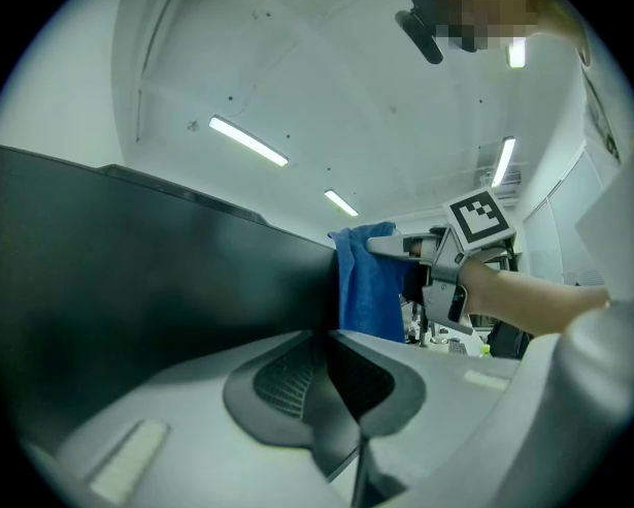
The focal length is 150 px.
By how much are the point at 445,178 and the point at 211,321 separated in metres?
3.962

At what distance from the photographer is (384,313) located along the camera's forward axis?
0.596 ft

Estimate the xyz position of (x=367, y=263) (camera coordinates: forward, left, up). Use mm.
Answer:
(201, -67, -13)

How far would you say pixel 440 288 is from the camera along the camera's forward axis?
0.145 m

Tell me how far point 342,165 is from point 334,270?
3.134 meters

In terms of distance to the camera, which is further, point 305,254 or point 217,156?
point 217,156

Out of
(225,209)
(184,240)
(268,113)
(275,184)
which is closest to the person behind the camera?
(184,240)

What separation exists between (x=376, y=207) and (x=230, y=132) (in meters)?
3.546

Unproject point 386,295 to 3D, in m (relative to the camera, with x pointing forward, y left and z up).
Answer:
(0.190, -0.090, -0.055)

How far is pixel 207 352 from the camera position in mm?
78

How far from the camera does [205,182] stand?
2318 mm

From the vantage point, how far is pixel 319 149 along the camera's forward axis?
242.9 cm

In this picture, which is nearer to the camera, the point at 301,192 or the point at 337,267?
the point at 337,267

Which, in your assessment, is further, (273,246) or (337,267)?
(337,267)

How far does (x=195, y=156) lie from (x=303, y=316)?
3.553 meters

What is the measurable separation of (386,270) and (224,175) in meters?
3.405

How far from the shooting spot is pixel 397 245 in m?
0.191

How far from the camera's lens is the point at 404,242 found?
0.184m

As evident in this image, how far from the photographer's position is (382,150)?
227.8 cm

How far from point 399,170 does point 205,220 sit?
3.450 m

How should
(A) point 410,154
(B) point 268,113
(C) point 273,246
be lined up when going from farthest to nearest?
(A) point 410,154 > (B) point 268,113 > (C) point 273,246

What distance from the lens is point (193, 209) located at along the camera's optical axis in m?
0.087

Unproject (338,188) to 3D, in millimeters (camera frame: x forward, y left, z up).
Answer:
(3376, -495, 1499)
